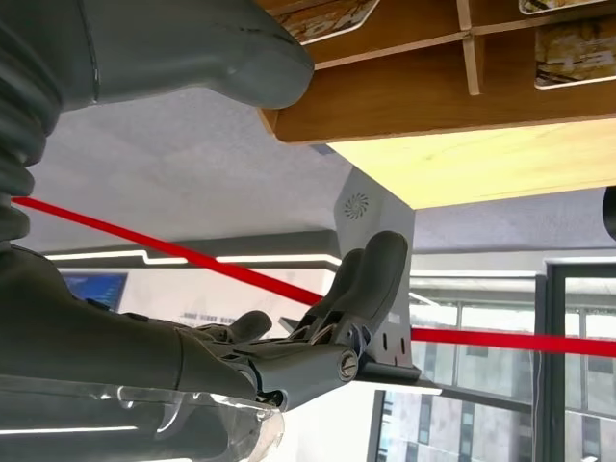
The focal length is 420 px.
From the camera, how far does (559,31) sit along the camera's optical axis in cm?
14.1

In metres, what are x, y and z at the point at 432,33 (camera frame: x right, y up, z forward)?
(0.048, 0.076, 0.159)

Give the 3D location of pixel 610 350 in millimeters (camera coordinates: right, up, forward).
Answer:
(888, -352, 1195)

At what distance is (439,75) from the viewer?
0.611 ft

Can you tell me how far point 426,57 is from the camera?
0.192 metres

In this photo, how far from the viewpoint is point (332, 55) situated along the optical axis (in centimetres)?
17.9

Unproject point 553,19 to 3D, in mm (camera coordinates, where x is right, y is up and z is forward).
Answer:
(85, 73, 142)

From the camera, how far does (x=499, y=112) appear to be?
16.8cm

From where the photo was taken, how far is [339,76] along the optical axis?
21.2 centimetres

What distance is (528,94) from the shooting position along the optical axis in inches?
6.47

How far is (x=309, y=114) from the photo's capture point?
8.36 inches

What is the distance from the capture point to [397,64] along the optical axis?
19.8cm
